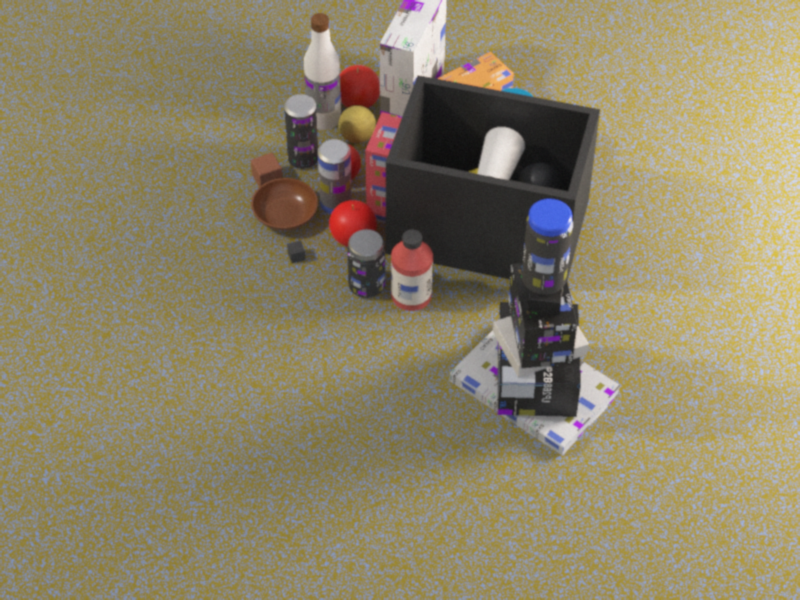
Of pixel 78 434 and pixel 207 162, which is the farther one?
pixel 207 162

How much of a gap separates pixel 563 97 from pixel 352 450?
0.833 metres

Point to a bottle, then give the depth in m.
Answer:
(411,272), 2.820 m

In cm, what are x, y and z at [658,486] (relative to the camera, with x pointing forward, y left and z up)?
(269.0, -38.5, -27.7)

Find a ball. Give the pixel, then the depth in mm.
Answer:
[357,124], 3078 mm

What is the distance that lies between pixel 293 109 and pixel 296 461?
2.040ft

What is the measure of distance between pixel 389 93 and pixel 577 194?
0.468m

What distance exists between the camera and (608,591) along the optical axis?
2579mm

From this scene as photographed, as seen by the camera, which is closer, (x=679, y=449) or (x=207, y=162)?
(x=679, y=449)

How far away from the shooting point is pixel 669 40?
10.795 feet

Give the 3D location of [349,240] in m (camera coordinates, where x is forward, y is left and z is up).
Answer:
(2.847, 0.080, 0.094)

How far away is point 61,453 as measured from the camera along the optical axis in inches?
107.20

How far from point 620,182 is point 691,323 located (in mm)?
317

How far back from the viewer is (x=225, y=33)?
3.298 meters

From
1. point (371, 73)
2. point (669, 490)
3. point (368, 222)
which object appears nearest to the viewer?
point (669, 490)

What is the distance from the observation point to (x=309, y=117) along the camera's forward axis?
9.817 ft

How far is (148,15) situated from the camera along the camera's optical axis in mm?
3327

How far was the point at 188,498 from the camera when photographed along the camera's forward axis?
8.772 ft

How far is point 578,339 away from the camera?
2.694 meters
